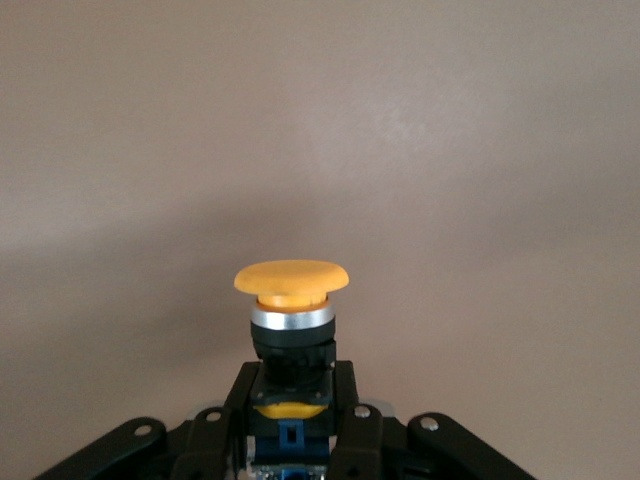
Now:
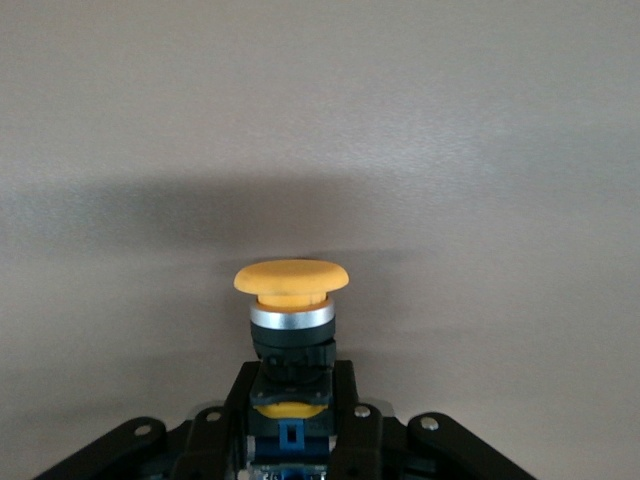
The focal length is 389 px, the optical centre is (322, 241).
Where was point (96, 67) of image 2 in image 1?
[352, 52]
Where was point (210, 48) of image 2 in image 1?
[402, 33]
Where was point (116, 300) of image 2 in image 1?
[374, 161]
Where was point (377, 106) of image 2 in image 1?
[480, 44]
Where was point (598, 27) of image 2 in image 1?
out of view
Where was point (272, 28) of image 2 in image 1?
[428, 18]
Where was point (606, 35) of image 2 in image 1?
out of view
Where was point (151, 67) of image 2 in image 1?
[377, 47]
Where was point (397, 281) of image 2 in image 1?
[502, 125]
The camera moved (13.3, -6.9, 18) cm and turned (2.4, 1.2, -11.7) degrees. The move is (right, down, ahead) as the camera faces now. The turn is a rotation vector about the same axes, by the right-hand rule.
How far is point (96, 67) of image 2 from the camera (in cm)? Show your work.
In image 1: (352, 52)
Lens distortion: small
Without the rotation = (352, 52) rotated by (-2.4, -1.2, 11.7) degrees = (379, 81)
Shift in x = 379 − 96 = 283 px
Pixels from centre = 379 − 322 = 57 px
Depth = (focal length × move right − pixels from centre × move ahead) / shift = (389 × 13.3 − 57 × 18) / 283 = (5173.7 − 1026) / 283 = 4147.7 / 283 = 14.7 cm
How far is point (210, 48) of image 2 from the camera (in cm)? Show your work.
In image 1: (402, 33)
Lens distortion: small
Without the rotation = (402, 33) rotated by (-2.4, -1.2, 11.7) degrees = (430, 73)
Shift in x = 430 − 210 = 220 px
Pixels from centre = 430 − 322 = 108 px
Depth = (focal length × move right − pixels from centre × move ahead) / shift = (389 × 13.3 − 108 × 18) / 220 = (5173.7 − 1944) / 220 = 3229.7 / 220 = 14.7 cm
